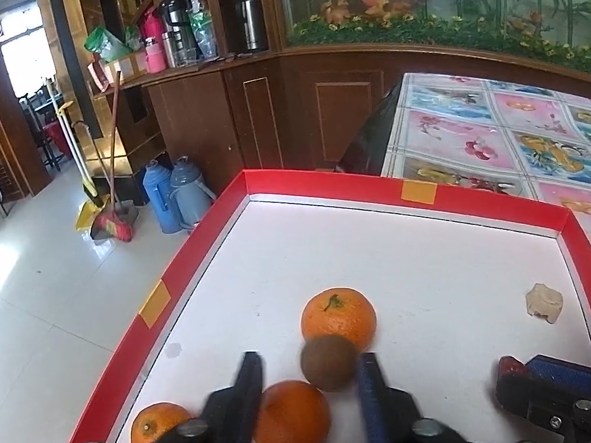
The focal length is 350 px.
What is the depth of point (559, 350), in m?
0.156
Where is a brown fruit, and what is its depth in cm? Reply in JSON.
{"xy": [328, 362], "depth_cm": 13.2}
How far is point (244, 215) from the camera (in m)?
0.258
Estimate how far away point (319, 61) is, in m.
1.183
